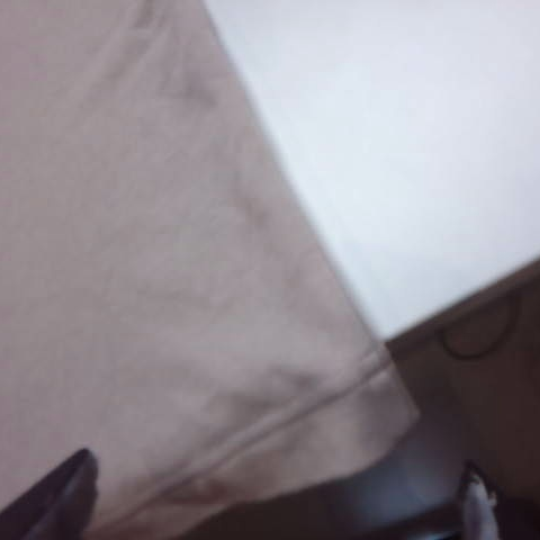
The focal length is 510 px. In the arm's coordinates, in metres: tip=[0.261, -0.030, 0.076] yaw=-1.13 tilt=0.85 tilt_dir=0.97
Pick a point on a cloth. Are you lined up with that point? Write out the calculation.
Cloth: pixel (161, 321)
Going straight down, the gripper lands at: (376, 434)
Gap right in the picture ≈ -0.082 m
Gap up in the picture ≈ 0.031 m
Picture right, in the arm's axes = (cos(yaw), sin(yaw)) = (cos(-1.13), sin(-1.13)) = (0.427, -0.904)
Picture up, in the arm's axes = (-sin(yaw), cos(yaw)) = (0.904, 0.427)
Move = gap right * picture right + gap up * picture up = -0.082 * (0.427, -0.904) + 0.031 * (0.904, 0.427) = (-0.007, 0.087) m
Target = tip + move = (0.261, -0.030) + (-0.007, 0.087) = (0.254, 0.057) m
Length of the move = sqrt((-0.007)^2 + 0.087^2) = 0.087 m
Lined up (within 0.02 m)? 0.087 >= 0.02, so no
